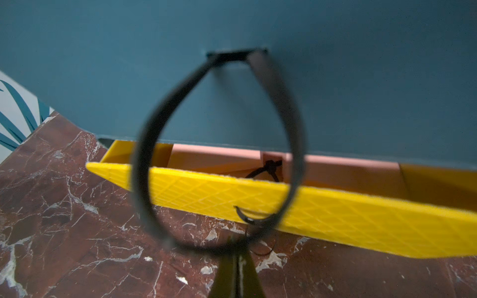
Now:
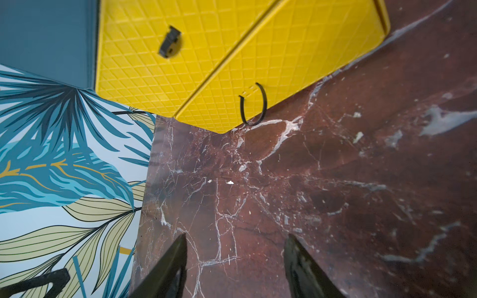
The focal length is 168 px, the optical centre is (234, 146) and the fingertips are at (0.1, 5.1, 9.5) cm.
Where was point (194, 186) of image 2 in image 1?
[113, 250]
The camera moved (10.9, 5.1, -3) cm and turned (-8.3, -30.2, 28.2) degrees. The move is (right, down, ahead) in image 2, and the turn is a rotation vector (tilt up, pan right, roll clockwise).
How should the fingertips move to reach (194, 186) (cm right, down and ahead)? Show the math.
Match in image 1: (113, 250)
Lens distortion: small
Corrected for the turn = (113, 250) rotated by (8.3, 30.2, -28.2) degrees = (262, 225)
Disparity in x = 262 - 194 = 68 px
Pixels from centre = 262 - 234 = 28 px
Depth = (focal length * move right - pixels from centre * move ahead) / disparity = (168 * 10.9 - 28 * (-3)) / 68 = (1831.2 - (-84)) / 68 = 1915.2 / 68 = 28.2 cm
Right of the camera ~ -6.7 cm
Down from the camera ~ 6.2 cm
From the fingertips = (right, down, depth) - fingertips = (-6.7, 6.2, 28.2) - (0.1, 5.1, 9.5) = (-6.8, 1.1, 18.7) cm
Would the fingertips close on that exact spot? no
